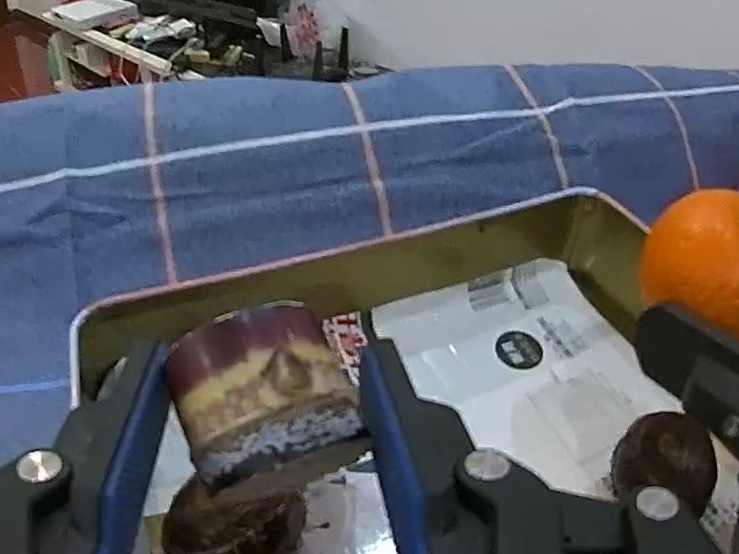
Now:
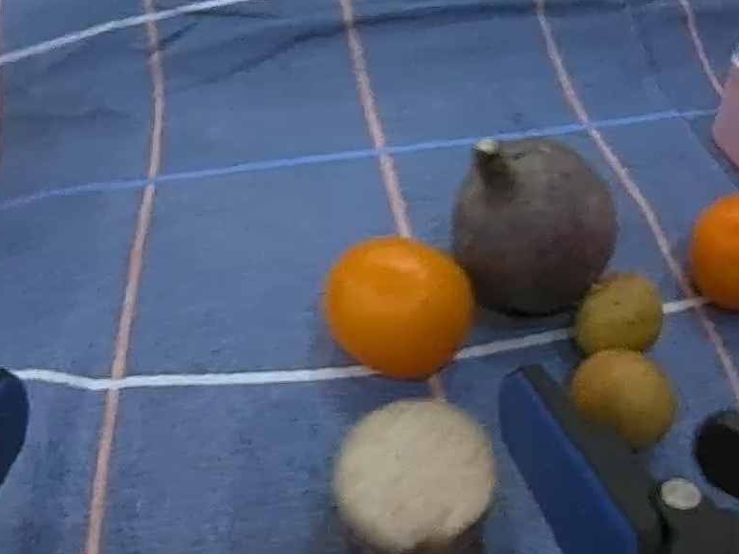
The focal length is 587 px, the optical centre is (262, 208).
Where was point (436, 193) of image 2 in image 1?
out of view
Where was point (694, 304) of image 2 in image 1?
out of view
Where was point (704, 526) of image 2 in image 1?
on the gripper
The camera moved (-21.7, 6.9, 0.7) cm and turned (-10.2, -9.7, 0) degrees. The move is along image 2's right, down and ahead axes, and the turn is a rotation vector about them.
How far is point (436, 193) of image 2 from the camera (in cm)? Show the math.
Match in image 1: out of view, so can't triangulate
Depth ~ 20.3 cm
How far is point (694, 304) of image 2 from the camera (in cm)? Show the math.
Match in image 1: out of view, so can't triangulate
Depth ~ 14.6 cm
